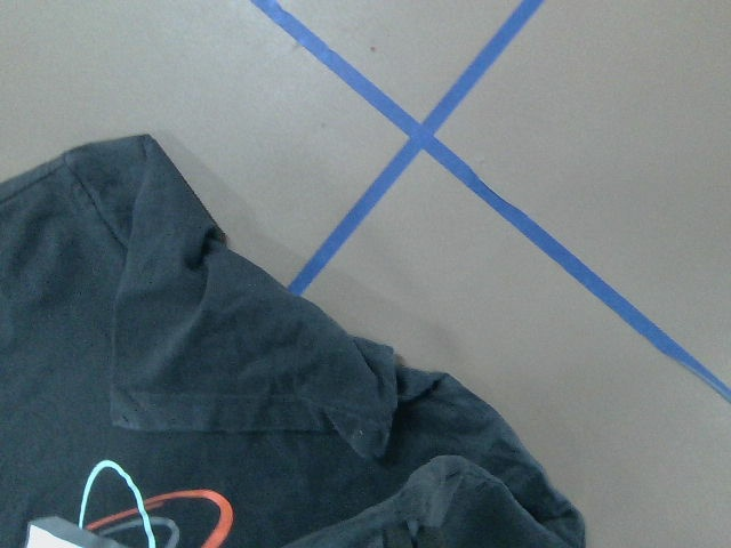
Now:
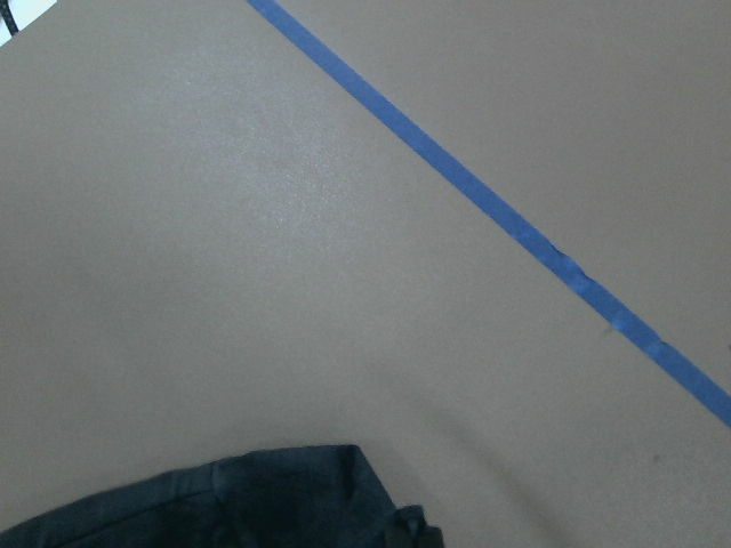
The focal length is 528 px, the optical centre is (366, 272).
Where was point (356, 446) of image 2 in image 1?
[148, 135]
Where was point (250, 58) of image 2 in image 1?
out of view
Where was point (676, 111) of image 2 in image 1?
out of view
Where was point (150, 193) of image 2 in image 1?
out of view
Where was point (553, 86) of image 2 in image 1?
out of view
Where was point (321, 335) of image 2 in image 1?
[124, 73]
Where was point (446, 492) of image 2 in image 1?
[205, 159]
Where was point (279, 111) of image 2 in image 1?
out of view
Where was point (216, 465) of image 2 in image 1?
[71, 156]
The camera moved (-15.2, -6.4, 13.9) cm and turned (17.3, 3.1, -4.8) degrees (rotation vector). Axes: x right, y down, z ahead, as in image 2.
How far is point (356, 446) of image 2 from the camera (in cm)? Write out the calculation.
Match in image 1: (148, 135)
Lens distortion: small
With the camera's turn undone = (148, 135) rotated by (-17.3, -3.1, 4.8) degrees = (128, 277)
Disparity in x = 128 - 356 = -228 px
Pixels from centre = 128 - 366 = -238 px
Depth = (focal length * move right - pixels from centre * move ahead) / disparity = (528 * (-15.2) - (-238) * 13.9) / (-228) = (-8025.6 - (-3308.2)) / (-228) = -4717.4 / (-228) = 20.7 cm
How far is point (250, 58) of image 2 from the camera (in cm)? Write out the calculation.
Match in image 1: out of view, so can't triangulate
Depth by eye ~ 26.1 cm
